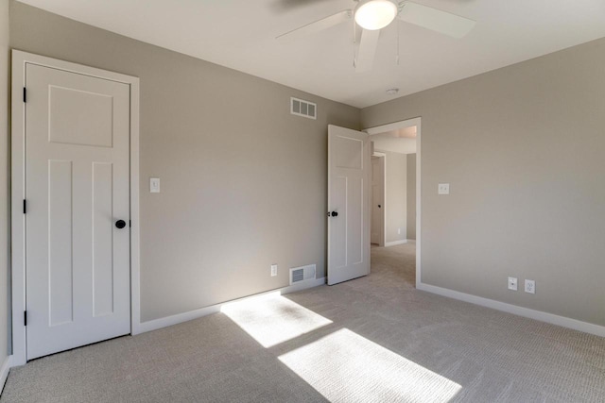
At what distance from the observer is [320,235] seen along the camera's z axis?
12.6ft

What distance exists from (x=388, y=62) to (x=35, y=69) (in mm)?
2910

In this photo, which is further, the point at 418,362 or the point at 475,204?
the point at 475,204

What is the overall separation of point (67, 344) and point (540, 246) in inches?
163

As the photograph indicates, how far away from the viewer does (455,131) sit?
3318mm

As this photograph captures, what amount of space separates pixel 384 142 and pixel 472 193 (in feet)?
11.6

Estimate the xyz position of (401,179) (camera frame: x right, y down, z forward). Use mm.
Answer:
(2561, -564, 7410)

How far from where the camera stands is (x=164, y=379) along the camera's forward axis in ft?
5.99

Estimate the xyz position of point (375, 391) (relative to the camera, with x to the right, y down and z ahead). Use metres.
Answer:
(0.44, 1.14, 1.72)

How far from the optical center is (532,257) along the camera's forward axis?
109 inches

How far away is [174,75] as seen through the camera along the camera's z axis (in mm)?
2631

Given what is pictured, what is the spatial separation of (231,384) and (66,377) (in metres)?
1.08

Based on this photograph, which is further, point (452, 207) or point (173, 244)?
point (452, 207)

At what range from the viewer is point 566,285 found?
2.58 m

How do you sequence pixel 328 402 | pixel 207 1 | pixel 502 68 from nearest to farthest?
pixel 328 402 < pixel 207 1 < pixel 502 68

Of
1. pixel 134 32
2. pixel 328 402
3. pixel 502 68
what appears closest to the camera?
pixel 328 402

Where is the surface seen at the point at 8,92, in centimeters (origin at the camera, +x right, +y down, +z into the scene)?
(-200, -74, 194)

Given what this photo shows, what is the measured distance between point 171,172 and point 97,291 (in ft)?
3.70

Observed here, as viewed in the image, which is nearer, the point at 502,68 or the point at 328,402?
the point at 328,402

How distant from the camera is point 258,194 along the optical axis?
3.20m

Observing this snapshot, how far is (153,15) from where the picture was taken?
2.12 meters

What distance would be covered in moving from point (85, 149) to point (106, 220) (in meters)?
0.57

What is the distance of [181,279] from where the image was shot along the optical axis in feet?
8.77
